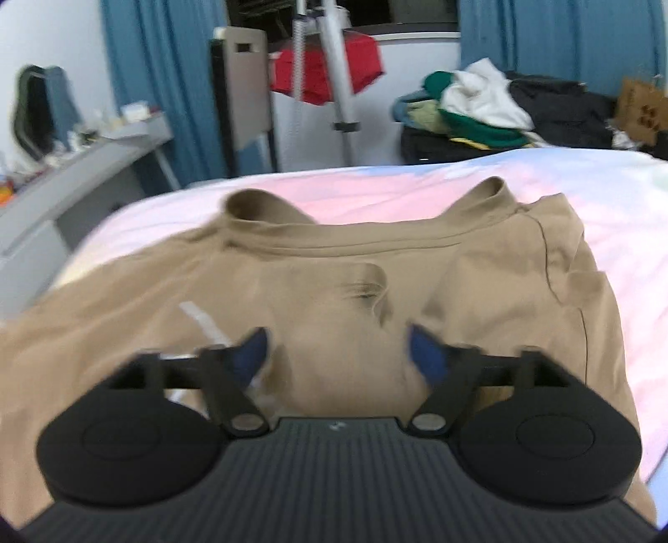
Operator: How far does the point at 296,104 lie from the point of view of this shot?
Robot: That's 83.6 cm.
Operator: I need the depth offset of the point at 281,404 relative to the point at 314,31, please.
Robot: -65.1 cm.
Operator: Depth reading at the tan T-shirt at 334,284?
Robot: It's about 17.3 cm away.
